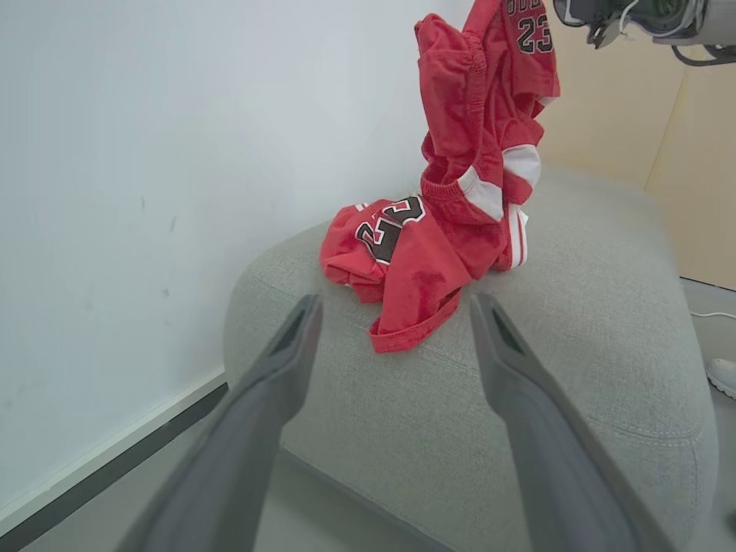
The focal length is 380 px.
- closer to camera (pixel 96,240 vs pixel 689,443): Pixel 689,443
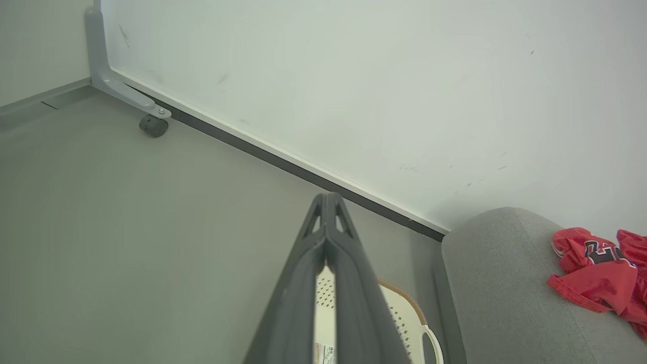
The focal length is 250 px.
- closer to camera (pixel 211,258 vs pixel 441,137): Pixel 211,258
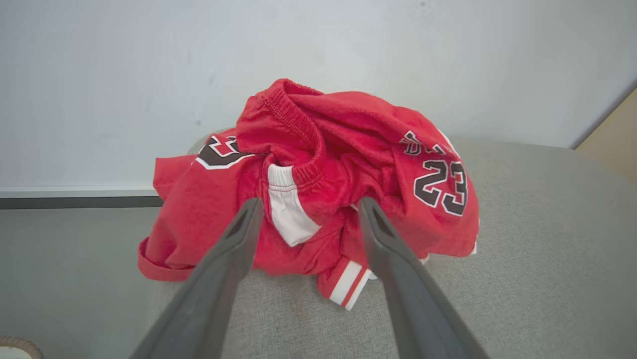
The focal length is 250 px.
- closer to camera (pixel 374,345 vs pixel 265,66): Pixel 374,345
